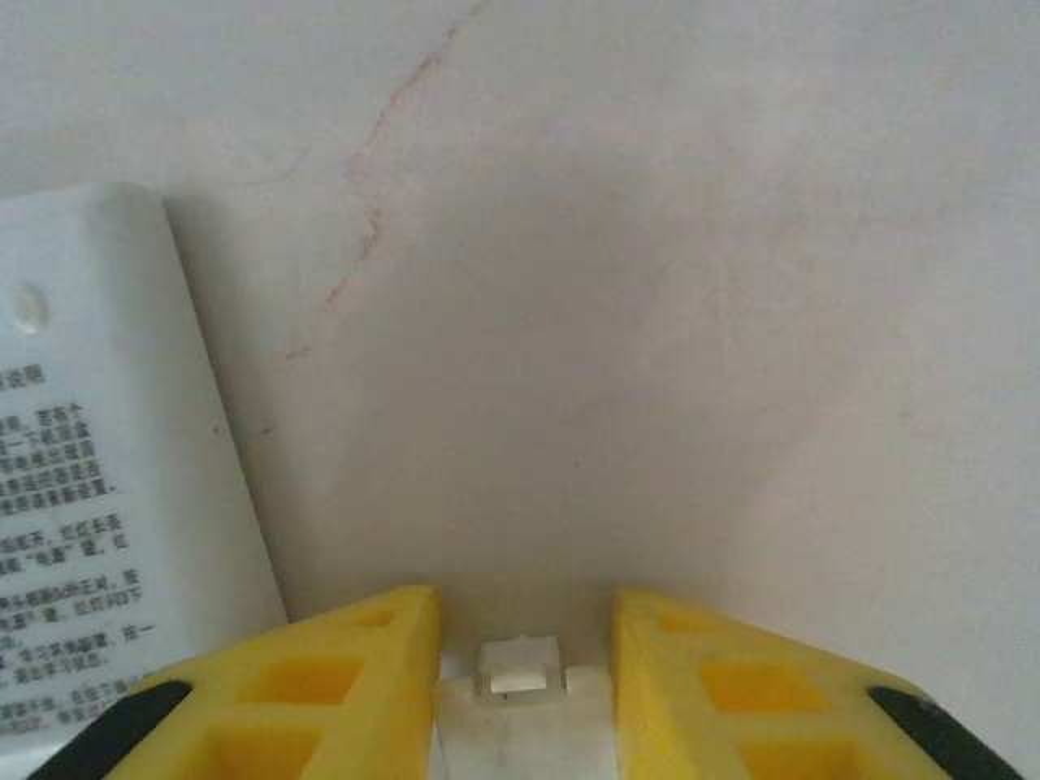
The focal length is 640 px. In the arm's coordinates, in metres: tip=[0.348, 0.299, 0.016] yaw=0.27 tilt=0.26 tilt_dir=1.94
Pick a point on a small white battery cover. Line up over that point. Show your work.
Small white battery cover: at (520, 691)
Where the gripper would land: (526, 618)
Error right in the picture ≈ -0.001 m
Error up in the picture ≈ -0.006 m
Picture right, in the arm's axes = (cos(yaw), sin(yaw)) = (cos(0.27), sin(0.27)) = (0.964, 0.267)
Picture up, in the arm's axes = (-sin(yaw), cos(yaw)) = (-0.267, 0.964)
Move = error right × picture right + error up × picture up = -0.001 × (0.964, 0.267) + (-0.006) × (-0.267, 0.964) = (0.001, -0.006) m
New position = tip + move = (0.348, 0.299) + (0.001, -0.006) = (0.349, 0.293) m
Distance to move = √(0.001² + (-0.006)²) = 0.006 m
Lined up before the move (within 0.02 m)? 0.006 < 0.02, so yes
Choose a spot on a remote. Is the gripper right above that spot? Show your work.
Remote: at (98, 489)
Where the gripper would land: (526, 618)
Error right in the picture ≈ -0.049 m
Error up in the picture ≈ 0.027 m
Picture right, in the arm's axes = (cos(yaw), sin(yaw)) = (cos(0.27), sin(0.27)) = (0.964, 0.267)
Picture up, in the arm's axes = (-sin(yaw), cos(yaw)) = (-0.267, 0.964)
Move = error right × picture right + error up × picture up = -0.049 × (0.964, 0.267) + 0.027 × (-0.267, 0.964) = (-0.054, 0.013) m
New position = tip + move = (0.348, 0.299) + (-0.054, 0.013) = (0.294, 0.312) m
Distance to move = √((-0.054)² + 0.013²) = 0.056 m
Lined up (within 0.02 m)? 0.056 ≥ 0.02, so no
